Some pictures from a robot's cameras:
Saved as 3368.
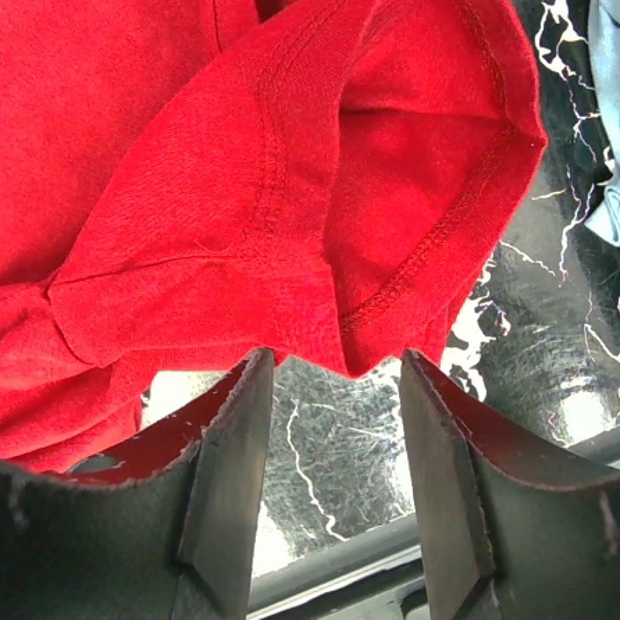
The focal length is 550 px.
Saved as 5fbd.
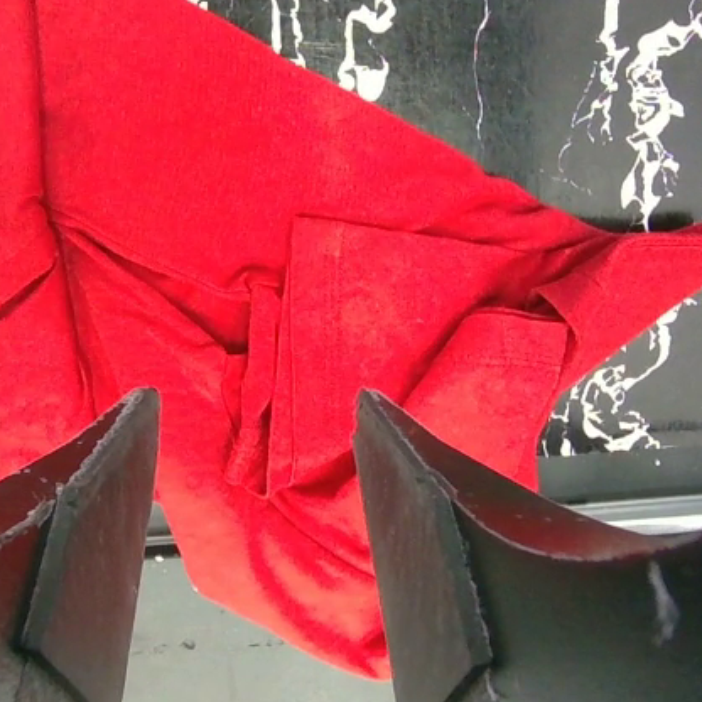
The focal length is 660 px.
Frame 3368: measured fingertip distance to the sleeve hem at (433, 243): 8.8 centimeters
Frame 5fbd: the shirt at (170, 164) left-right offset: left 4.0 centimeters
